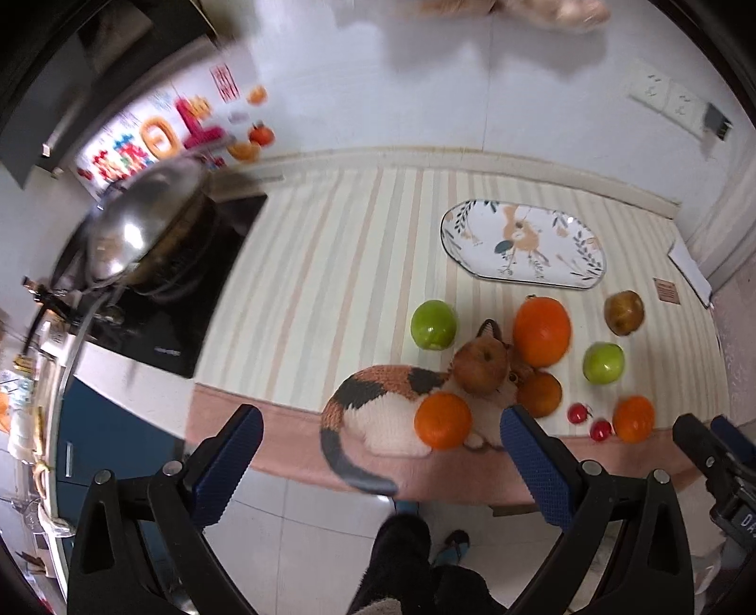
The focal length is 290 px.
Determine whether the black hob or the green fruit at x=434, y=321 is closer to the camera. Answer: the green fruit
Does the green fruit at x=434, y=321 measure less than 1 inch from side to side? Answer: nope
Tell me the distance between the black hob at x=161, y=331 and the green fruit at x=434, y=321. Roughly is fine. Write numbers in words. Answer: eighteen inches
